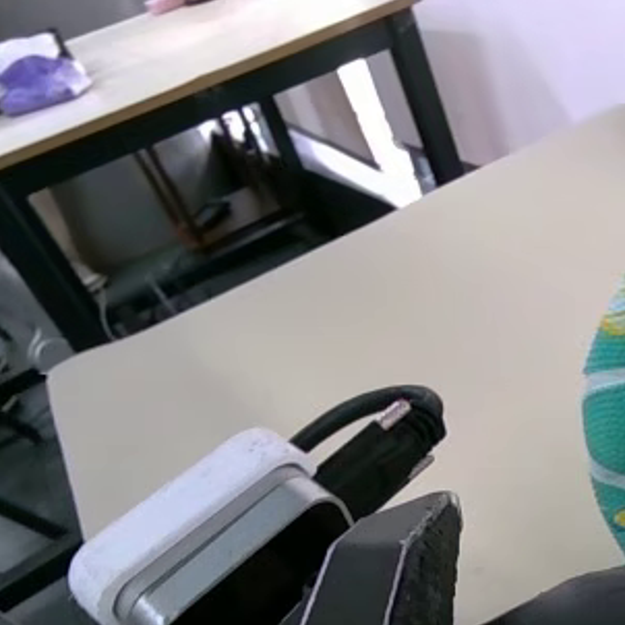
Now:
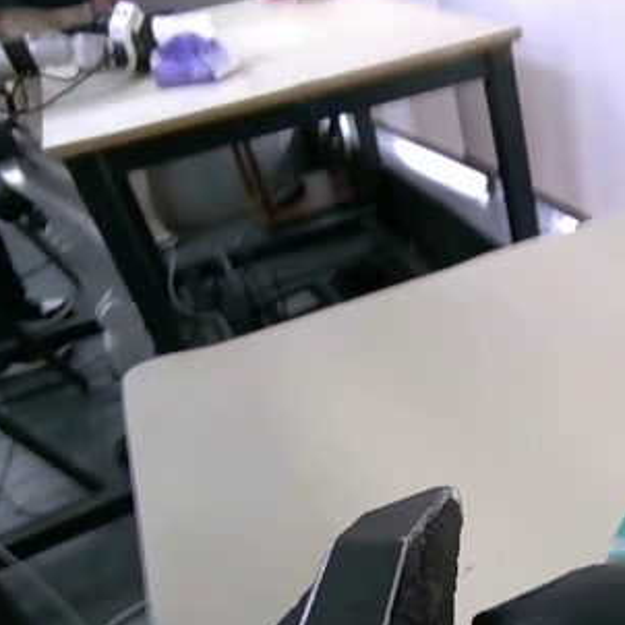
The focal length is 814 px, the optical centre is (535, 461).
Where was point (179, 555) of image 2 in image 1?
hidden
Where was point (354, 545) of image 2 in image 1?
on the gripper
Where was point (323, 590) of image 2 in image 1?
on the gripper
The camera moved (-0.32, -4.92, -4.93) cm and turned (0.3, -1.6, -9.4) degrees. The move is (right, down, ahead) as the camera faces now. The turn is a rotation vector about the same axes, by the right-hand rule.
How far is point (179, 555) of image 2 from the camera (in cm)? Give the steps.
Match in image 1: hidden, so can't triangulate
Depth ~ 53.5 cm
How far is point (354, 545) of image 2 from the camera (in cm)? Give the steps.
Match in image 1: it moves with the camera, so can't triangulate
Depth ~ 7.7 cm
